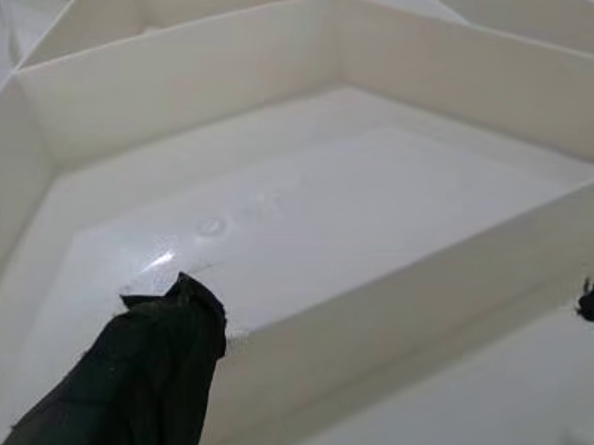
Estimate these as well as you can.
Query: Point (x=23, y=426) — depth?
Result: 0.07 meters
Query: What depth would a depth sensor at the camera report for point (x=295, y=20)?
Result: 0.22 meters
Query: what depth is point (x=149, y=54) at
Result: 0.20 meters
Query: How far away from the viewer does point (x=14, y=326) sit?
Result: 0.17 meters
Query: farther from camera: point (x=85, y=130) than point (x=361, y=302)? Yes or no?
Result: yes
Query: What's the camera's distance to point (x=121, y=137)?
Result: 0.21 meters
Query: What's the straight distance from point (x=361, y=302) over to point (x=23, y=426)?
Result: 0.07 meters
